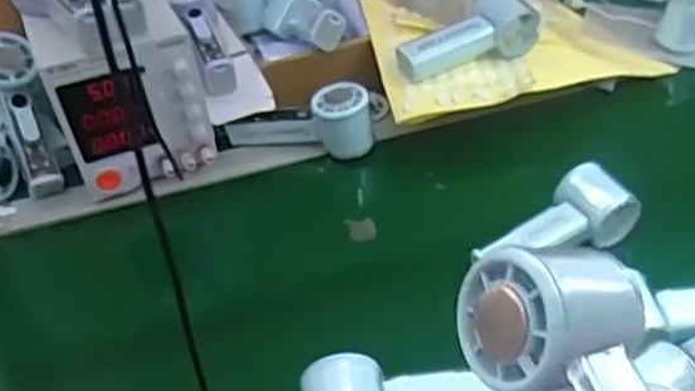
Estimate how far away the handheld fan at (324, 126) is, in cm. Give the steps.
Edge pixels: (230, 144), (369, 97)
Real size ≈ 15.0 cm
Size in the image = √((369 - 230)² + (144 - 97)²) = 147 px
Focal length ≈ 730 px
Depth = focal length × real size / size in the image = 730 × 15.0 / 147 = 74.5 cm
